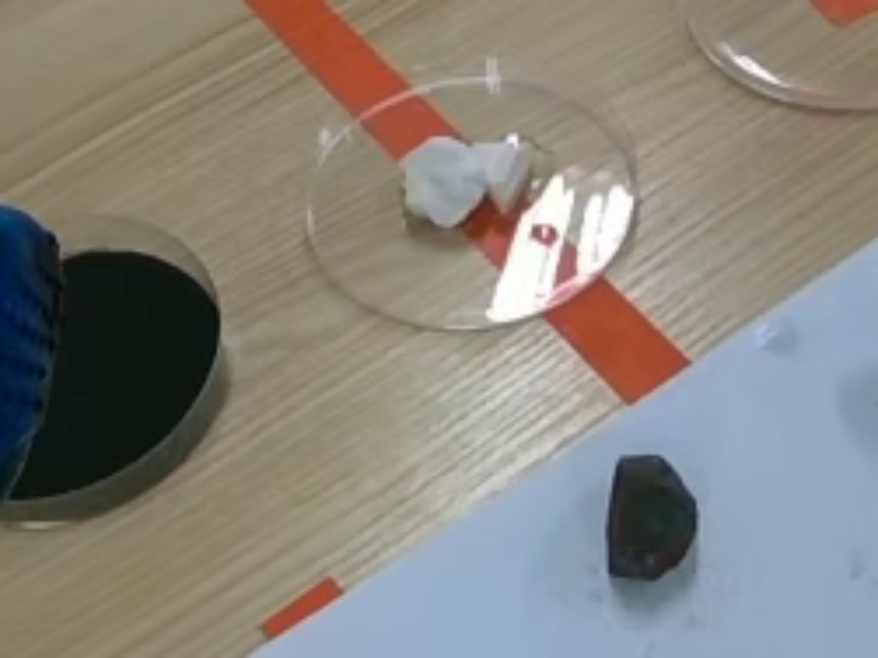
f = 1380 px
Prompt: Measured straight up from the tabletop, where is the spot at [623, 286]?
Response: 0.0 cm.

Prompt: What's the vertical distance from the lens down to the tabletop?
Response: 29.0 cm.

